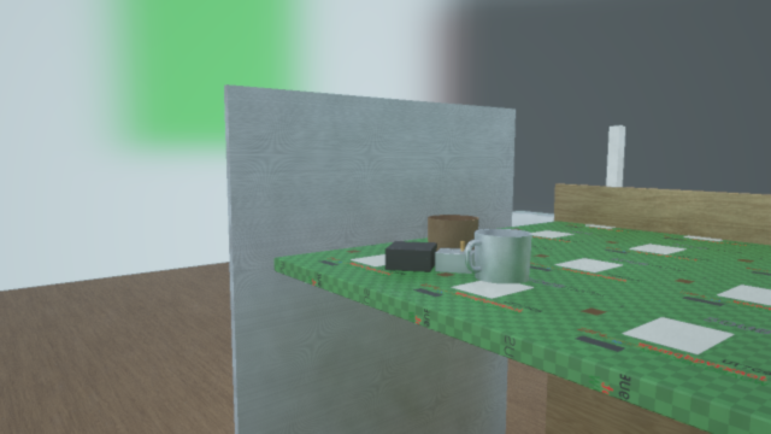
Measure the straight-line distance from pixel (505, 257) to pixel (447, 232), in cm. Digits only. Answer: 26.6
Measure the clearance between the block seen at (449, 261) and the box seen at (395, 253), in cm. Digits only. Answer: 0.7
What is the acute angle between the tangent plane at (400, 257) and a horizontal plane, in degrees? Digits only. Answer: 90
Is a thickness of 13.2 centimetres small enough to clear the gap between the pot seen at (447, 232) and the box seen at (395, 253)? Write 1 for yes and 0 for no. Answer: 0
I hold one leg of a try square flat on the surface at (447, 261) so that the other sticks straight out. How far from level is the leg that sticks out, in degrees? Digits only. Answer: 0
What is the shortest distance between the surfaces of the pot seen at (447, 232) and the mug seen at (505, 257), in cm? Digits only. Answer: 16.4
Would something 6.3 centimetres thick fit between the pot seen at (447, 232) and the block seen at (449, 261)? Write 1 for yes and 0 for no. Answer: 1
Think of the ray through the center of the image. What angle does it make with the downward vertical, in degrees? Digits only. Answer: 83
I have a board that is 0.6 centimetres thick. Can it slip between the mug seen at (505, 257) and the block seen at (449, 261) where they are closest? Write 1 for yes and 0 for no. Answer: 1
